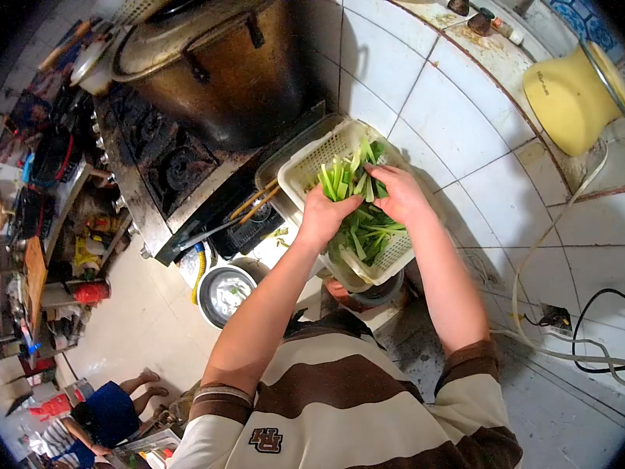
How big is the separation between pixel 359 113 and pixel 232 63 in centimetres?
33.1

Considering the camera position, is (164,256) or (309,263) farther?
(164,256)

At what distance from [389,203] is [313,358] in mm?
280

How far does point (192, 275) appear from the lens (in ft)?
1.95

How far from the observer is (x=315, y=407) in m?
0.23

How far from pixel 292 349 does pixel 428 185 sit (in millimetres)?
415

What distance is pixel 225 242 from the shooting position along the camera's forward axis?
573 millimetres

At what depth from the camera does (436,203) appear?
0.46 m

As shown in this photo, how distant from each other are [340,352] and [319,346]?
41 mm

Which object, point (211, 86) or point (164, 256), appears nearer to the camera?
point (211, 86)

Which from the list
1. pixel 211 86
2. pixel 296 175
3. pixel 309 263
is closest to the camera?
pixel 211 86

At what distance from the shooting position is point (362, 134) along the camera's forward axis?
48.9 cm

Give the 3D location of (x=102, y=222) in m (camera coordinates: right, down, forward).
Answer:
(-1.469, -0.107, 1.200)

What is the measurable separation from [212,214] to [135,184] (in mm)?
241

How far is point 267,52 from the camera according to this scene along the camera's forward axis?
9.44 inches

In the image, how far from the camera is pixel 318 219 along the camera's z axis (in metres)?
0.35

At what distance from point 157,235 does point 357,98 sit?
52.8cm

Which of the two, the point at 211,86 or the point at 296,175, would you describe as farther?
the point at 296,175

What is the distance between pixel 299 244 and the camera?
0.35 m

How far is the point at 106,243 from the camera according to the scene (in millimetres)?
1230

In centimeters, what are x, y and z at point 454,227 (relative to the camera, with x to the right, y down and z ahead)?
(31.3, -1.8, 46.4)

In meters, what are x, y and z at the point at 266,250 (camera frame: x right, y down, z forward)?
(-0.111, 0.038, 0.573)

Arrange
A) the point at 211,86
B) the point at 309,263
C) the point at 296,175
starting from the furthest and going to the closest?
the point at 296,175
the point at 309,263
the point at 211,86
